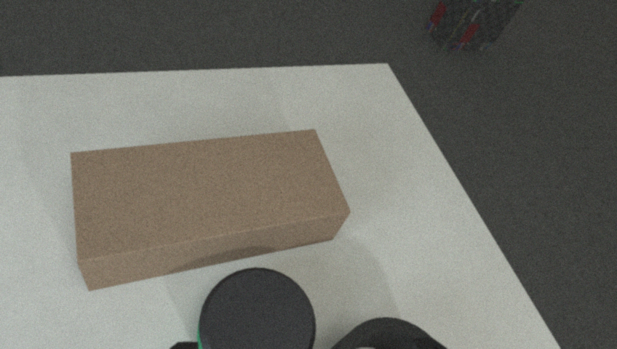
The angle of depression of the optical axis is 51°.
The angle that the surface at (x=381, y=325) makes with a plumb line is 90°.
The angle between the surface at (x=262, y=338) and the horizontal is 0°.
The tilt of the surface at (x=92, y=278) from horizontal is 90°.
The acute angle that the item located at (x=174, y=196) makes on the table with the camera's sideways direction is 19°.
